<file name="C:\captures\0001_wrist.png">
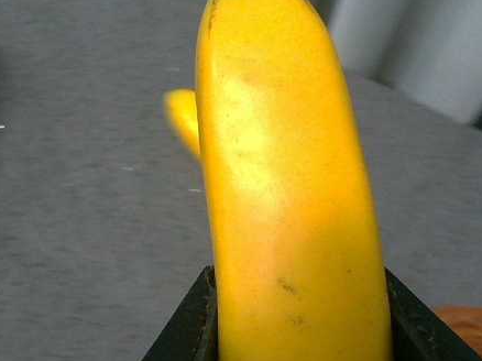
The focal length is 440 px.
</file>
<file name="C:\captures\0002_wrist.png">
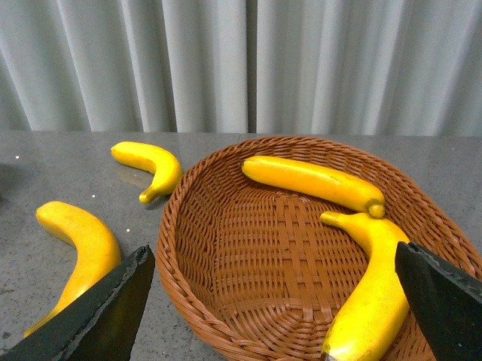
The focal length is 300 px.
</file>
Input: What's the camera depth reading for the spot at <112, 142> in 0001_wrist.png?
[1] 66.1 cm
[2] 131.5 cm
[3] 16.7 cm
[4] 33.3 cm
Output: 4
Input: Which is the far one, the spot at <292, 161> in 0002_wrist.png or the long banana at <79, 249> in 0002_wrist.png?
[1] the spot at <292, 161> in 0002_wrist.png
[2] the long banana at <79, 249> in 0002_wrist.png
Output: 1
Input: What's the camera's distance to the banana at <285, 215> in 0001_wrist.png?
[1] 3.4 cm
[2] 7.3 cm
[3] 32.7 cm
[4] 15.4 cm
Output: 2
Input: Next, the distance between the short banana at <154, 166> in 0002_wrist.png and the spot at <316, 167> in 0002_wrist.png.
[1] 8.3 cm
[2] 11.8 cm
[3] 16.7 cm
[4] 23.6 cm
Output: 4
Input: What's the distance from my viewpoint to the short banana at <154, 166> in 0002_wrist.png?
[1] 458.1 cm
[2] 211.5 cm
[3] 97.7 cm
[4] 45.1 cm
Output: 4
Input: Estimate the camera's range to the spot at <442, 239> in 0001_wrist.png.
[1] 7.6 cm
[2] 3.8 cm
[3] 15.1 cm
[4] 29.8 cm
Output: 4
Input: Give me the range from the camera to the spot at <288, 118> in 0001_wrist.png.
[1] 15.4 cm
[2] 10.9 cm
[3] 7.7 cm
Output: 3
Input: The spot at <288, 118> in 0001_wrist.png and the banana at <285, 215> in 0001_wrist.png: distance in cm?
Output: 1.7 cm.
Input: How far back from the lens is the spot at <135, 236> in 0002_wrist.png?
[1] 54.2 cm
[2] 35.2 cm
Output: 2
